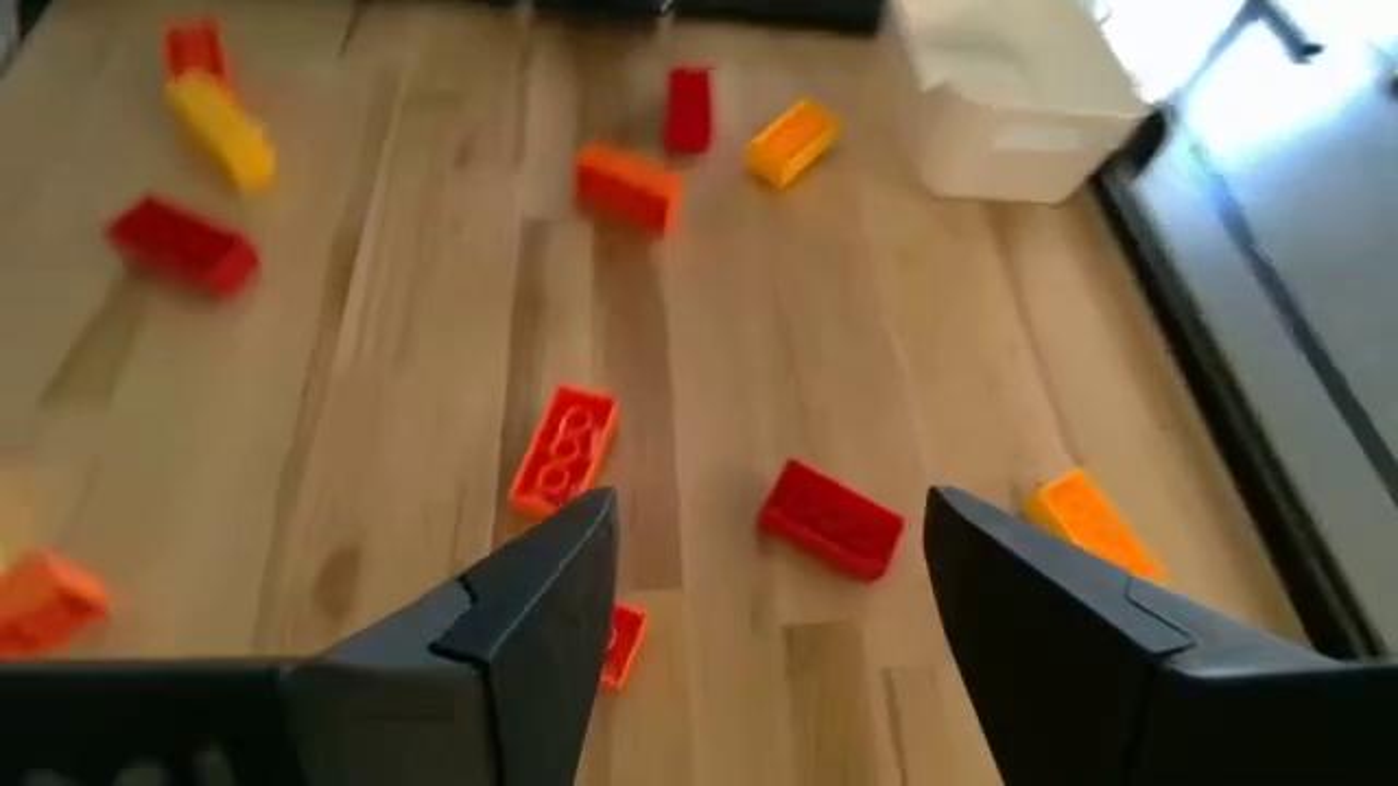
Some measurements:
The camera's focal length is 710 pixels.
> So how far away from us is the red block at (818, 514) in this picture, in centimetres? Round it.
The red block at (818, 514) sits about 34 centimetres away.
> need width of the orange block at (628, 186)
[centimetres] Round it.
I'd estimate 4 centimetres.
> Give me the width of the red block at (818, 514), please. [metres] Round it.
Close to 0.03 metres.
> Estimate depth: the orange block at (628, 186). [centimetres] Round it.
Looks like 42 centimetres.
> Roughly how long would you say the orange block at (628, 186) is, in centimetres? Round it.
7 centimetres, roughly.
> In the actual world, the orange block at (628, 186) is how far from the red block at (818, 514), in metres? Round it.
Around 0.22 metres, point to point.
